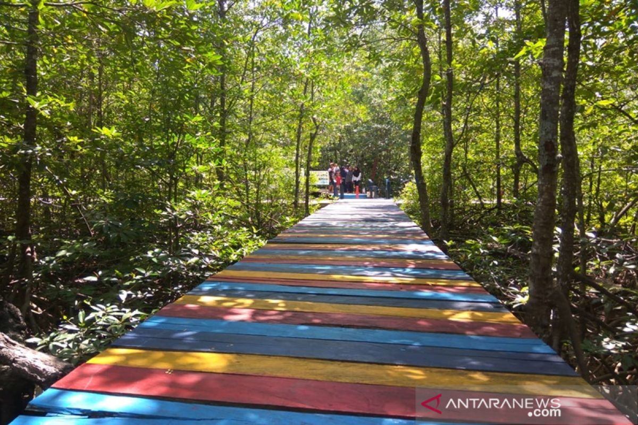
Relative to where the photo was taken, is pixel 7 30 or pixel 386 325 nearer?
pixel 386 325

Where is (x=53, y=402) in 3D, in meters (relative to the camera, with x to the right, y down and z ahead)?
(-1.08, 0.77, 1.56)

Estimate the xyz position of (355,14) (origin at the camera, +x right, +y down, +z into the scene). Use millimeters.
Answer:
(714, -3836, 7438)

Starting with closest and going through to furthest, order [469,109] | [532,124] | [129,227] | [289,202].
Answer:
[129,227] → [469,109] → [532,124] → [289,202]

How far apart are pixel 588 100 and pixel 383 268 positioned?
414cm

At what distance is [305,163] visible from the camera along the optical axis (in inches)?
691

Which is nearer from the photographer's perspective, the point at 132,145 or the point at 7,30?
the point at 7,30

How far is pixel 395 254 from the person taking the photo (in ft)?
14.9

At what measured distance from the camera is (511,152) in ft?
35.4

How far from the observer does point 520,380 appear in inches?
69.7

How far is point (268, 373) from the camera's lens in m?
1.84

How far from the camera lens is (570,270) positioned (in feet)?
13.5

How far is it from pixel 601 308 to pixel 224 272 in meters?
4.77

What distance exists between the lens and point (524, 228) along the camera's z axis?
7.39 meters

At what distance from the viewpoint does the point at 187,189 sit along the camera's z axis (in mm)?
7566

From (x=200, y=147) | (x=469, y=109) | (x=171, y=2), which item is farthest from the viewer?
(x=469, y=109)

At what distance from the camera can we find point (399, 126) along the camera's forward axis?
2467cm

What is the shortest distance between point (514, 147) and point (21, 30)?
426 inches

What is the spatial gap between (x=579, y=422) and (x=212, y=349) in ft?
5.53

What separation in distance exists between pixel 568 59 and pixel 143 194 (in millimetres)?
5660

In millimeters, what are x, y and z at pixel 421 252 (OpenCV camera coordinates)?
(1257, 490, 4703)

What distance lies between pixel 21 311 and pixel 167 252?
6.39 ft

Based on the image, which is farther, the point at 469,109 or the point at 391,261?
the point at 469,109
